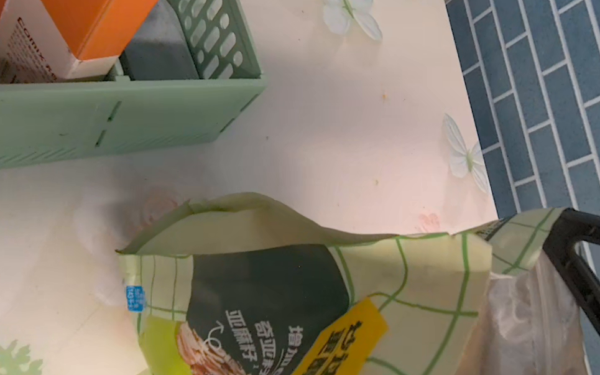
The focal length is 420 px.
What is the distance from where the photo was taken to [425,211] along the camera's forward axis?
0.455 m

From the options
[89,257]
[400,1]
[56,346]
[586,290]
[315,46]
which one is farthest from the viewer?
[400,1]

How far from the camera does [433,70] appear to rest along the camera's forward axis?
53.6 centimetres

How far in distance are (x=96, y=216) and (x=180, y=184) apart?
5.5 centimetres

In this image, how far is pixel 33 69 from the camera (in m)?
0.233

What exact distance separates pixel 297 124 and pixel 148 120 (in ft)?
0.491

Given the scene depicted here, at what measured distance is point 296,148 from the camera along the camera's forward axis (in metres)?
0.385

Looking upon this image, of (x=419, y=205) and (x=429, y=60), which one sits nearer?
(x=419, y=205)

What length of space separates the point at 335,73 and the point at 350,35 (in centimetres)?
5.8

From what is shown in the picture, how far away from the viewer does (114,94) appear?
0.228 metres

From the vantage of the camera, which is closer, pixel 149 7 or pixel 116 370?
pixel 149 7

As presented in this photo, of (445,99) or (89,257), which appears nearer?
(89,257)

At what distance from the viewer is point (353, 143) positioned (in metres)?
0.423

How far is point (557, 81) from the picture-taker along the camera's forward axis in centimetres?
50.7

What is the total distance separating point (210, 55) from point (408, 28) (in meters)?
0.307

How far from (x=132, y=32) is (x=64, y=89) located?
0.039m

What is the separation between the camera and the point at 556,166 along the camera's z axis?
0.513 m

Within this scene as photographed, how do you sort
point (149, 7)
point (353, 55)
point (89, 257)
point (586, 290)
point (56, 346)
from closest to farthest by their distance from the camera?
point (586, 290) < point (149, 7) < point (56, 346) < point (89, 257) < point (353, 55)

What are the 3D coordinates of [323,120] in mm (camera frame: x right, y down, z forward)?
(26, -59, 410)

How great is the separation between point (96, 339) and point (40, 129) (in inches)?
4.54

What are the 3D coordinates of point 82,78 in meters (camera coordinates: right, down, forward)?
(-0.098, -0.047, 0.224)

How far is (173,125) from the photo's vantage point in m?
0.291

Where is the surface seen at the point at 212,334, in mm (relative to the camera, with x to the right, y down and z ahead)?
(-33, 55, 174)
